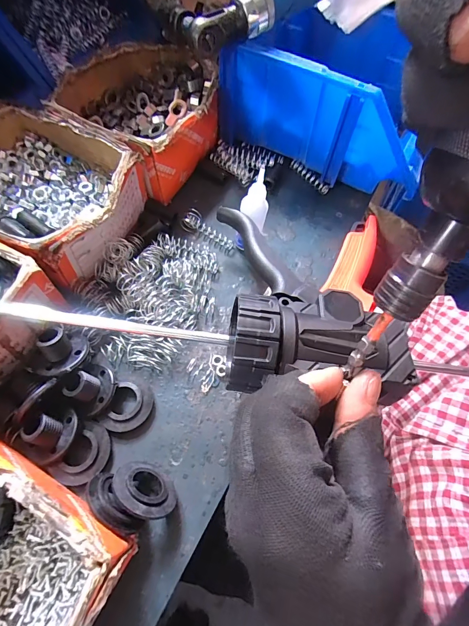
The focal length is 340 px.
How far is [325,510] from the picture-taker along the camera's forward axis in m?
0.113

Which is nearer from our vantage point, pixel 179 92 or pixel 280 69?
pixel 280 69

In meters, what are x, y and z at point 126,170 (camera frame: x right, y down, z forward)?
(-0.093, -0.123, 0.298)

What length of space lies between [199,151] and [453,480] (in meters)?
0.399

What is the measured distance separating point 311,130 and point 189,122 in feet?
0.426

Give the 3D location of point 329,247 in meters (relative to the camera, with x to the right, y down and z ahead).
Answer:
(0.100, -0.069, 0.364)

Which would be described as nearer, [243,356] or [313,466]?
[313,466]

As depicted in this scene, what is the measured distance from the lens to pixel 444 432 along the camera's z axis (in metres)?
0.316

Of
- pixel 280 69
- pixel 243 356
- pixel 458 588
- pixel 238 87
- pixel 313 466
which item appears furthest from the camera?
pixel 238 87

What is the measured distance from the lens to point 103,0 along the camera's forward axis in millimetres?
498

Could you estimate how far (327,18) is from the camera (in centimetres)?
37.2

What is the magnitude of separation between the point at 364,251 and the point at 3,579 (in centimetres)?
36.3

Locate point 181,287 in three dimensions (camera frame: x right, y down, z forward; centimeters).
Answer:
(-4.9, -2.4, 32.4)

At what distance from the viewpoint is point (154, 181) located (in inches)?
13.77

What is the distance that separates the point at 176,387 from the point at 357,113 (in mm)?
301

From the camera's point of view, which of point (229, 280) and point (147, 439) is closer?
point (147, 439)

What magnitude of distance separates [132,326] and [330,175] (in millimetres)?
284

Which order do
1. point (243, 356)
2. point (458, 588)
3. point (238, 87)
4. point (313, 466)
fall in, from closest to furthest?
1. point (313, 466)
2. point (243, 356)
3. point (458, 588)
4. point (238, 87)

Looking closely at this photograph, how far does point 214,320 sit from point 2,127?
0.291 m

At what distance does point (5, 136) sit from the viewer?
356 millimetres

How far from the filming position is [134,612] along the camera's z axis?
226mm

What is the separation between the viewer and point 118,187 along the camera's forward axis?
0.293 meters

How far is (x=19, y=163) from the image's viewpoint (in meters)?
0.351
